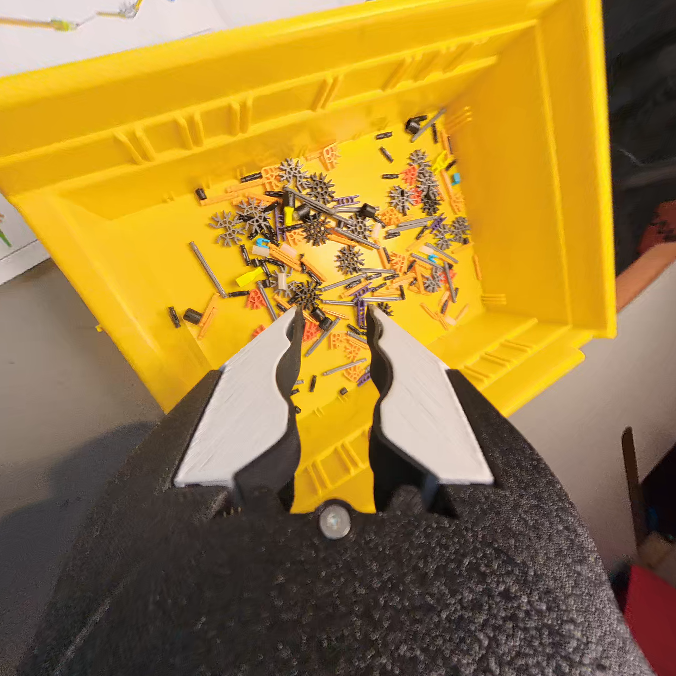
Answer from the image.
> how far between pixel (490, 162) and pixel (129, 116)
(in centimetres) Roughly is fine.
They're about 24 centimetres apart.
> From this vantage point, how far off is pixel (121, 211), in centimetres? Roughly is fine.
About 16 centimetres.
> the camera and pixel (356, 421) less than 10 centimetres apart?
No
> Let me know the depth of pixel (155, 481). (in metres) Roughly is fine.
0.06 metres or so.
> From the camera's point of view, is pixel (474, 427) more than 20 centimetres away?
No
